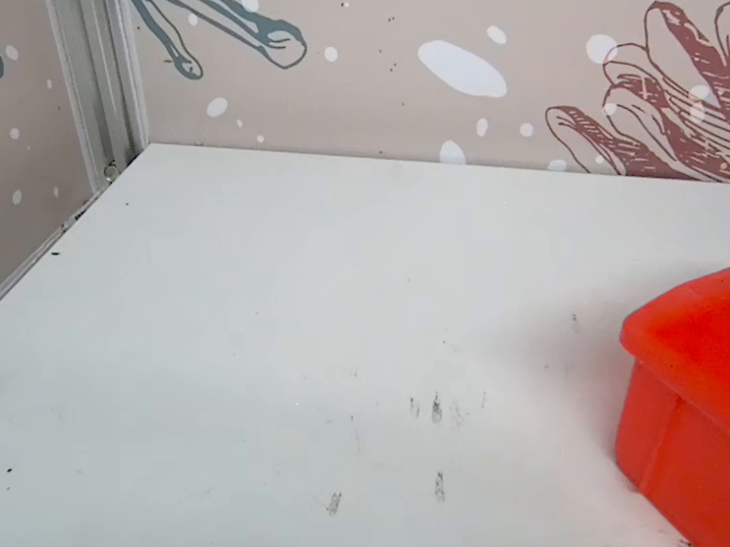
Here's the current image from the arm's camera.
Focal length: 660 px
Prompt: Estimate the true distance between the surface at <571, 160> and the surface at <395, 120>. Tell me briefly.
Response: Around 12.9 centimeters, point to point.

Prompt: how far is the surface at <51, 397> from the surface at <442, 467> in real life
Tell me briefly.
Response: About 17.3 centimeters apart.

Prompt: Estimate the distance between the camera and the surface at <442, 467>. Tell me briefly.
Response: About 26.3 centimeters.

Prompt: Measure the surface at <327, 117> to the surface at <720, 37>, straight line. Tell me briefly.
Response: About 26.3 centimeters apart.

